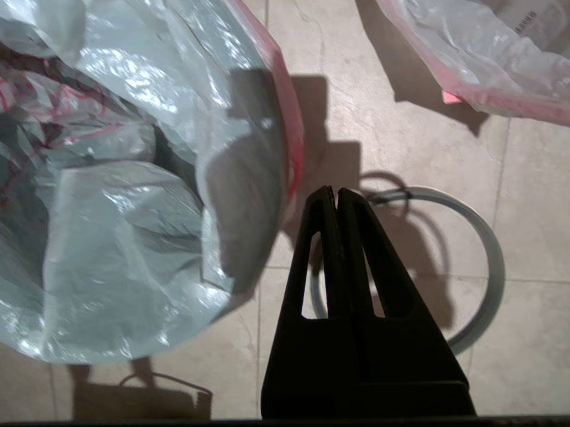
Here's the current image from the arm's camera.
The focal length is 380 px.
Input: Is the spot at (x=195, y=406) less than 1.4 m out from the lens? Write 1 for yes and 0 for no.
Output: 1
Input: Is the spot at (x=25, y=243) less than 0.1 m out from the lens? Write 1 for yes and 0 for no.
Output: 0
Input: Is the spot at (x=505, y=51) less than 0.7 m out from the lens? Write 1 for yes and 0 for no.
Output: 1
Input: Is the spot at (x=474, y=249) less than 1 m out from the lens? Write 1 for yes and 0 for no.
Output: 1
